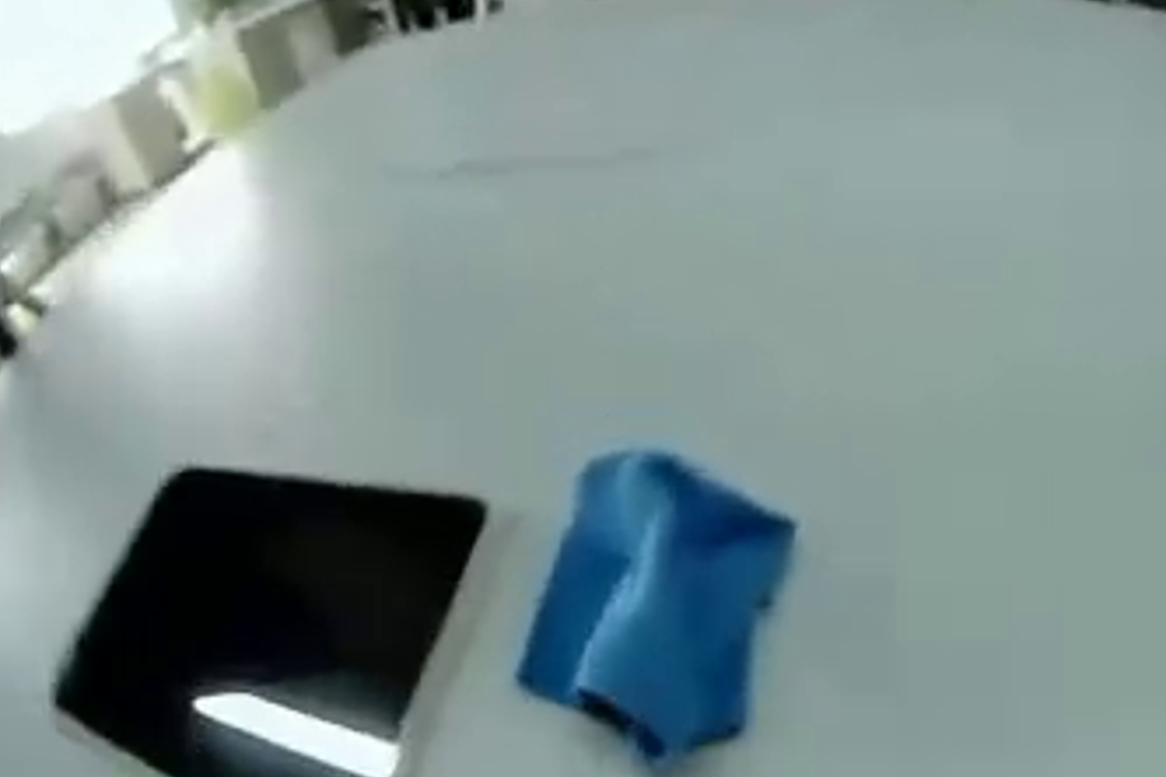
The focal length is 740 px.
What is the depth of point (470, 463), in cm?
33.2
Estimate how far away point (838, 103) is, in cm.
53.0
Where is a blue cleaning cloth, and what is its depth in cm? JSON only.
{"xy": [667, 568], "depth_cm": 25.3}
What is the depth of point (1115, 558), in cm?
24.1
